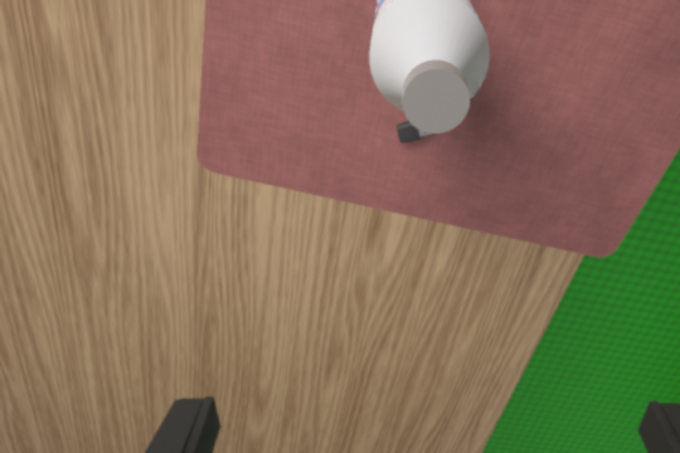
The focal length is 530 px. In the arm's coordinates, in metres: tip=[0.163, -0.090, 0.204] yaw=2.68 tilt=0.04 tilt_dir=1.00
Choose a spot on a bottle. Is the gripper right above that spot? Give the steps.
Bottle: at (428, 48)
Spot straight below the gripper: (413, 115)
Gap right in the image: about 0.007 m
Gap up in the image: about 0.022 m
Image right, in the arm's axes = (cos(yaw), sin(yaw)) = (cos(2.68), sin(2.68)) = (-0.895, 0.445)
Image up, in the arm's axes = (-sin(yaw), cos(yaw)) = (-0.445, -0.895)
Move = gap right * image right + gap up * image up = 0.007 * (-0.895, 0.445) + 0.022 * (-0.445, -0.895) = (-0.016, -0.017) m
Target = tip + move = (0.163, -0.090) + (-0.016, -0.017) = (0.147, -0.107) m
Length of the move = sqrt((-0.016)^2 + (-0.017)^2) = 0.023 m
Lined up (within 0.02 m)? 0.023 >= 0.02, so no
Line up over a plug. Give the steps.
Plug: at (408, 132)
Spot straight below the gripper: (413, 115)
Gap right in the image: about 0.005 m
Gap up in the image: about -0.097 m
Image right, in the arm's axes = (cos(yaw), sin(yaw)) = (cos(2.68), sin(2.68)) = (-0.895, 0.445)
Image up, in the arm's axes = (-sin(yaw), cos(yaw)) = (-0.445, -0.895)
Move = gap right * image right + gap up * image up = 0.005 * (-0.895, 0.445) + (-0.097) * (-0.445, -0.895) = (0.039, 0.089) m
Target = tip + move = (0.163, -0.090) + (0.039, 0.089) = (0.202, -0.001) m
Length of the move = sqrt(0.039^2 + 0.089^2) = 0.097 m
Lined up already (within 0.02 m)? 0.097 >= 0.02, so no
